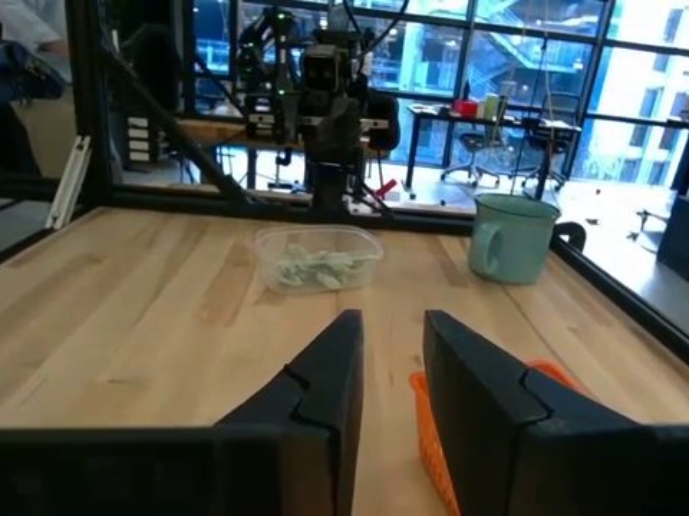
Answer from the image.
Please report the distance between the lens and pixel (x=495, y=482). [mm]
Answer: Maybe 71 mm.
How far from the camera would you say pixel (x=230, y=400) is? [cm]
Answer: 35.0 cm.
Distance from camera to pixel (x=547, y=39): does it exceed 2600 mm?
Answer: Yes.
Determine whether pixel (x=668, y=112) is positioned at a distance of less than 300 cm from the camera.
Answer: No.
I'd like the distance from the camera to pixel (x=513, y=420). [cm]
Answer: Pixel (x=513, y=420) sits about 6.4 cm away.
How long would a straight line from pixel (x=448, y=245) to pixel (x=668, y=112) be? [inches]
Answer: Just about 185.6 in.
